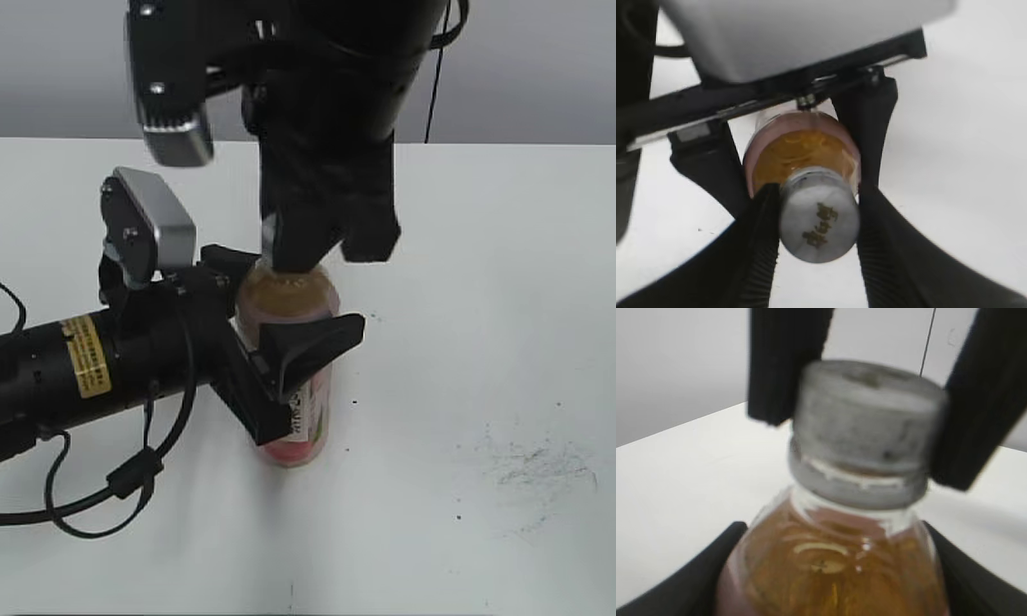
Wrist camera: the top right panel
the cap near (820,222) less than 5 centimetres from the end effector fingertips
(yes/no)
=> Yes
